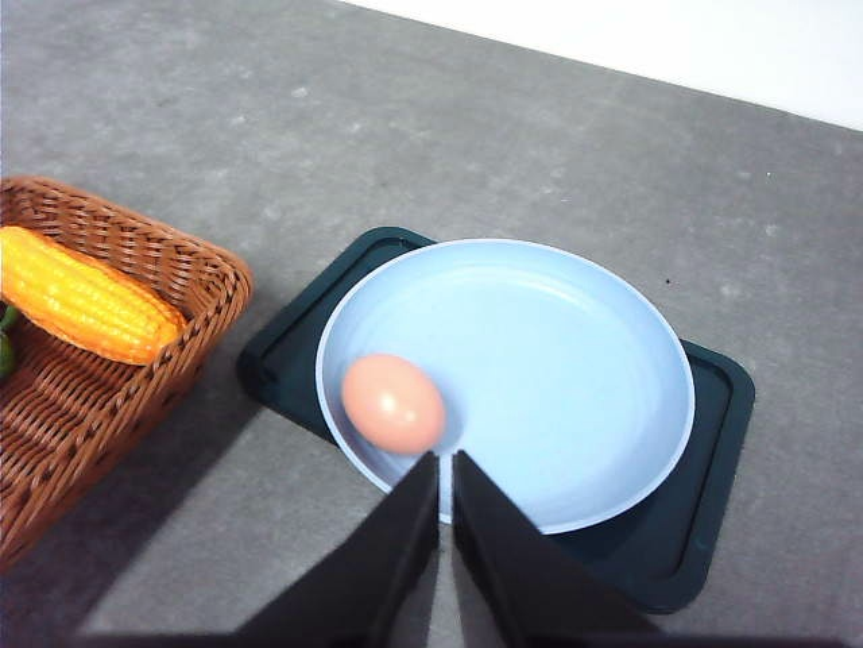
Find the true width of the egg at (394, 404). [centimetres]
approx. 4.9 centimeters
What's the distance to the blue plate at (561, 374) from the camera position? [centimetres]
approx. 34.9 centimeters
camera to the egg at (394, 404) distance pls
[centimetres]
approx. 28.9 centimeters
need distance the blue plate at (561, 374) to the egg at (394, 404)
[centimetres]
approx. 10.9 centimeters
